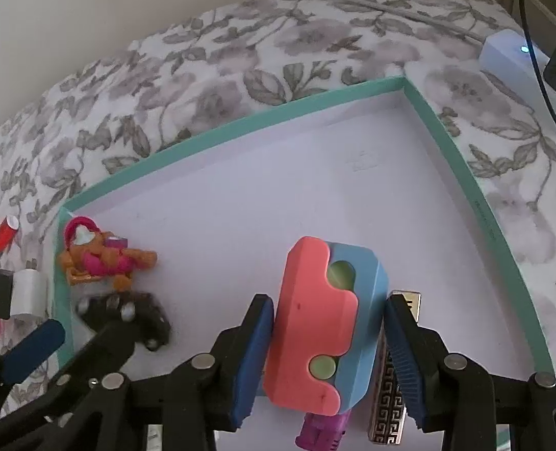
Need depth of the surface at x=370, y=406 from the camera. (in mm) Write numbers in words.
one hundred forty-one millimetres
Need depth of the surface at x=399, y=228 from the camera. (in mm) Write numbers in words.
one hundred seventy-six millimetres
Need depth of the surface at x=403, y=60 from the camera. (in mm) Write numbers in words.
two hundred twenty-eight millimetres
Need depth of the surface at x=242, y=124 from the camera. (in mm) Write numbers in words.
two hundred three millimetres
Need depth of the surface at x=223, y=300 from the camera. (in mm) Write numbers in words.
one hundred eighty-five millimetres
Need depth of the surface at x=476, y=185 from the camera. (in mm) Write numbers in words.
one hundred forty-six millimetres
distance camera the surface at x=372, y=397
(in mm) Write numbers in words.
one hundred forty-three millimetres
